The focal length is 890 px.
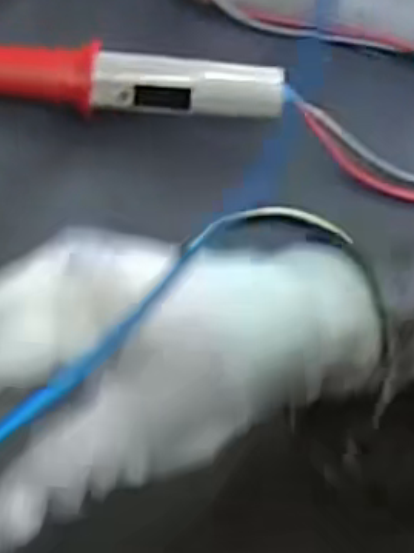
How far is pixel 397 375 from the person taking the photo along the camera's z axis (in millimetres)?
293

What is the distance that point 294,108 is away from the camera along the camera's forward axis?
0.49 metres

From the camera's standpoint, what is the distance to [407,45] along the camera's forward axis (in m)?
0.57

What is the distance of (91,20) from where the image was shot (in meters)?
0.59

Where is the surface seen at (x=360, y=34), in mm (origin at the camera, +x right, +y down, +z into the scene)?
(98, -154, 569)

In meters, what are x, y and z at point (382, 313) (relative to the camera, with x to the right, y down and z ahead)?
(0.056, 0.011, 0.294)

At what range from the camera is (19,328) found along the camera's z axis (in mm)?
241

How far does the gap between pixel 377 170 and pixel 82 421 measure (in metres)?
0.30

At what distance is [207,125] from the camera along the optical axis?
0.49 meters

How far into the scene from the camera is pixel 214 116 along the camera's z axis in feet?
1.61

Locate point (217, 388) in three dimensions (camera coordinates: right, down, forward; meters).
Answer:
(0.003, 0.033, 0.268)

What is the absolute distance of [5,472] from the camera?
0.847 ft

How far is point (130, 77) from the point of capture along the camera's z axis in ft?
1.59

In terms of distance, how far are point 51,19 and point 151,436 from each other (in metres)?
0.40
